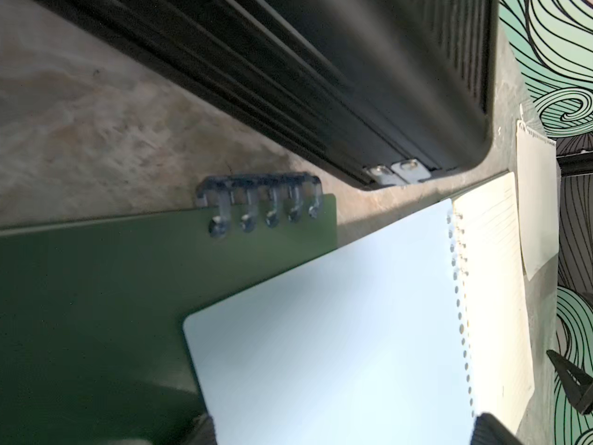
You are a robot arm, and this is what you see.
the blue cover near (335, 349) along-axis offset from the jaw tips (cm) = 3.8
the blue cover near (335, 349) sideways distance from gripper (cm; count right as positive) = -0.3
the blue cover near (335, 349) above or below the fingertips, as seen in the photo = above
